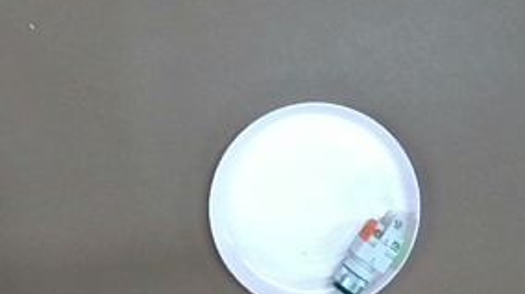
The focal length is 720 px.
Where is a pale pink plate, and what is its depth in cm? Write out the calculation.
Position in the image: (293, 202)
Edge pixels: (209, 208), (420, 208)
Size in pixels = 420 - 209 = 211 px
Real size ≈ 18.5 cm
Depth = focal length × real size / size in pixels = 720 × 18.5 / 211 = 63.1 cm
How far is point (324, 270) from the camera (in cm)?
64.4
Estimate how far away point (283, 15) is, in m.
0.63
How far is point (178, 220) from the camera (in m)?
0.65
